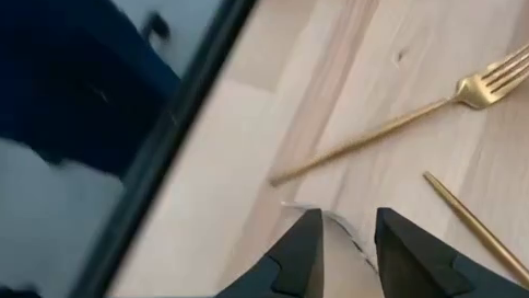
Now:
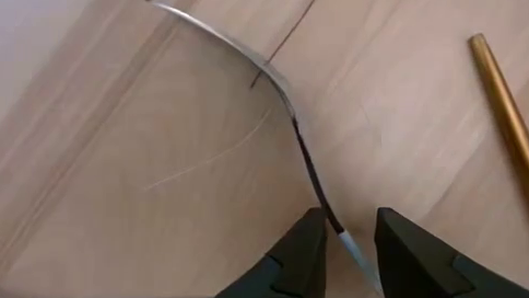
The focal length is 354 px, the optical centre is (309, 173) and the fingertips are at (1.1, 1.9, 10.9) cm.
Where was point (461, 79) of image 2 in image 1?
[426, 194]
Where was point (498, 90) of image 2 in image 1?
[446, 195]
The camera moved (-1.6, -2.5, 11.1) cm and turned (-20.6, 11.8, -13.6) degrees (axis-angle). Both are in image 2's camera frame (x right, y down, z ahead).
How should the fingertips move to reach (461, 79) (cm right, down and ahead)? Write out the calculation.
Match in image 1: (426, 194)
Lens distortion: small
Corrected for the turn = (426, 194) rotated by (20.6, -11.8, 13.6) degrees = (359, 85)
Shift in x = 359 - 461 = -102 px
Pixels from centre = 359 - 309 = 50 px
Depth = (focal length × move right - pixels from centre × move ahead) / shift = (354 × (-1.6) - 50 × 11.1) / (-102) = (-566.4 - 555) / (-102) = -1121.4 / (-102) = 11.0 cm
Right of the camera = (x - centre x) × depth / focal length = (461 - 309) × 11.0 / 354 = 4.7 cm
Down from the camera = (y - centre y) × depth / focal length = (79 - 173) × 11.0 / 354 = -2.9 cm
From the fingertips = (right, down, depth) - fingertips = (4.7, -2.9, 11.0) - (1.1, 1.9, 10.9) = (3.6, -4.8, 0.1) cm
Between the fingers? no
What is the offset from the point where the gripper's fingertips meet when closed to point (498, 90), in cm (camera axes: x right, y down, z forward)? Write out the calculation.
Match in image 1: (446, 195)
Lens distortion: small
Corrected for the turn = (446, 195) rotated by (20.6, -11.8, 13.6) degrees = (376, 91)
Shift in x = 376 - 498 = -122 px
Pixels from centre = 376 - 309 = 67 px
Depth = (focal length × move right - pixels from centre × move ahead) / shift = (354 × (-1.6) - 67 × 11.1) / (-122) = (-566.4 - 743.7) / (-122) = -1310.1 / (-122) = 10.7 cm
Right of the camera = (x - centre x) × depth / focal length = (498 - 309) × 10.7 / 354 = 5.7 cm
Down from the camera = (y - centre y) × depth / focal length = (90 - 173) × 10.7 / 354 = -2.5 cm
From the fingertips = (right, down, depth) - fingertips = (5.7, -2.5, 10.7) - (1.1, 1.9, 10.9) = (4.6, -4.4, -0.2) cm
Between the fingers? no
